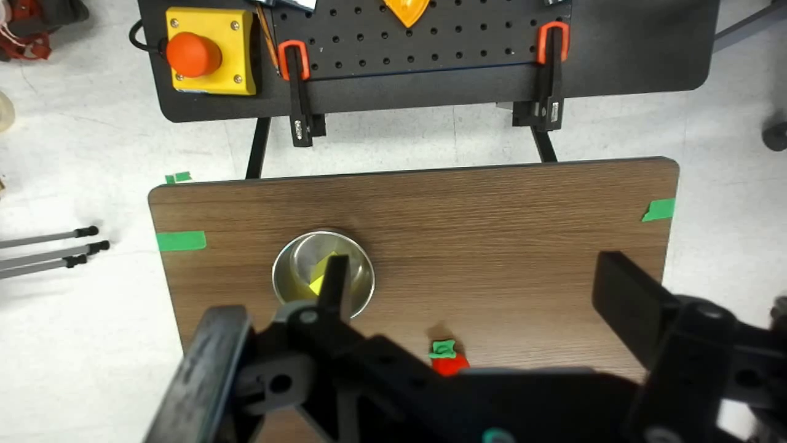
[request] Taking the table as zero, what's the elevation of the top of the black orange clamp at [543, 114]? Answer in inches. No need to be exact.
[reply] about 2 inches
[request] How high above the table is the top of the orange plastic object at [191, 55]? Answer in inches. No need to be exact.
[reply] about 4 inches
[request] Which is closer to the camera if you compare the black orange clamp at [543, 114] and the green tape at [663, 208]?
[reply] the black orange clamp
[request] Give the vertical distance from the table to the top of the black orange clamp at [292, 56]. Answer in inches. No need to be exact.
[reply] about 2 inches
